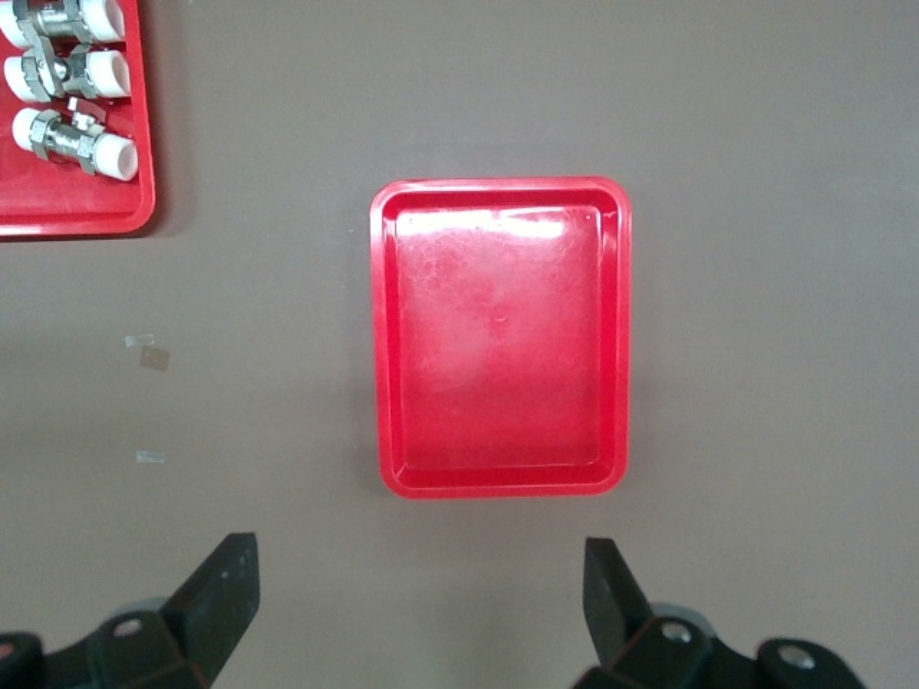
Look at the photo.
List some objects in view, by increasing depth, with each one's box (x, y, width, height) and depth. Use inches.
1. metal valve fitting: [4, 44, 127, 59], 20.1 in
2. metal valve fitting: [13, 98, 125, 83], 20.9 in
3. red plastic tray: [0, 0, 155, 238], 22.9 in
4. red plastic tray: [370, 178, 260, 320], 23.6 in

